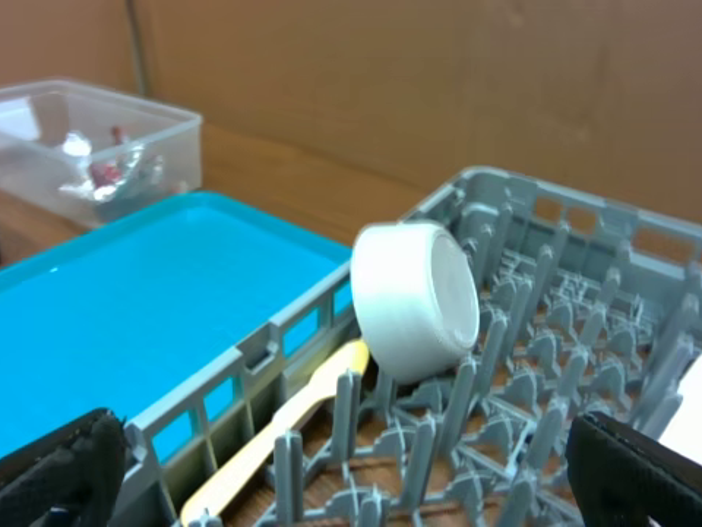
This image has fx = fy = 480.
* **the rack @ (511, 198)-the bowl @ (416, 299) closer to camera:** The bowl.
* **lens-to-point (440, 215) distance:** 461 mm.
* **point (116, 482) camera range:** 93 mm.
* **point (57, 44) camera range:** 874 mm.
